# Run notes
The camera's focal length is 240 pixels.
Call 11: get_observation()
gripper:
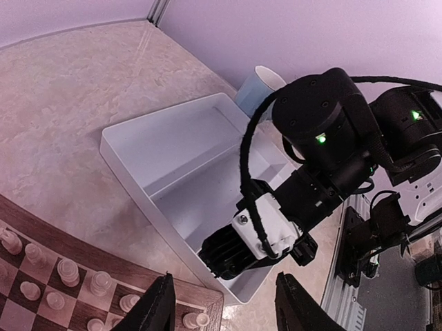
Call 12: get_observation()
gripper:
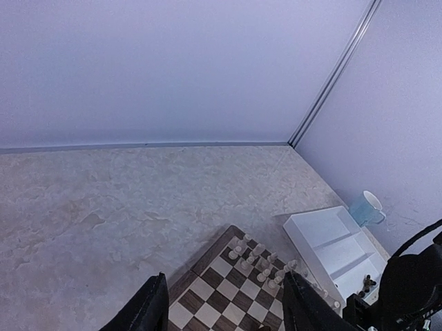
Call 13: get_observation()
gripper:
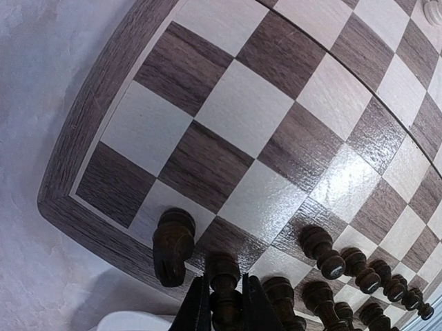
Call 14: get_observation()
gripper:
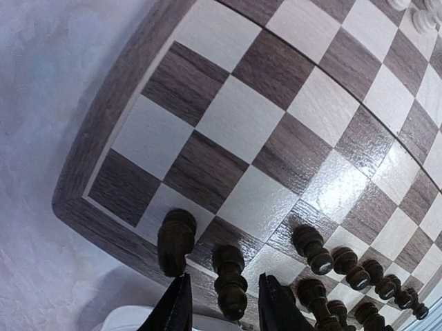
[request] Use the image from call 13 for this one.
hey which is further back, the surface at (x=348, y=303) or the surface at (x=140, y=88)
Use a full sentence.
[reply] Between the surface at (x=348, y=303) and the surface at (x=140, y=88), the one lying at greater depth is the surface at (x=348, y=303).
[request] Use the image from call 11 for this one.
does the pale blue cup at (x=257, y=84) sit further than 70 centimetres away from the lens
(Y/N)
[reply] N
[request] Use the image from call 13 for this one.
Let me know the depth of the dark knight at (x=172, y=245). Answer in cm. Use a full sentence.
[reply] The dark knight at (x=172, y=245) sits 7.5 centimetres from the camera.
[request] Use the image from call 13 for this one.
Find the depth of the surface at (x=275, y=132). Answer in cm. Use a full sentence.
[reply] The image puts the surface at (x=275, y=132) at a depth of 9.9 centimetres.
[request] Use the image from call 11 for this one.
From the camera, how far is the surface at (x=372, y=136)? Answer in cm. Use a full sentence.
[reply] The depth of the surface at (x=372, y=136) is 16.4 centimetres.
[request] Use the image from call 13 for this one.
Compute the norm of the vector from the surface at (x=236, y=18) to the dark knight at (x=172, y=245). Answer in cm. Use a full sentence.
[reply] Measured in 3D, the distance from the surface at (x=236, y=18) to the dark knight at (x=172, y=245) is 9.0 centimetres.
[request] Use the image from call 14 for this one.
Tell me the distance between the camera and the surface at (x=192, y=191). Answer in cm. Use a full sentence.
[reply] The surface at (x=192, y=191) has a depth from the camera of 11.6 centimetres.
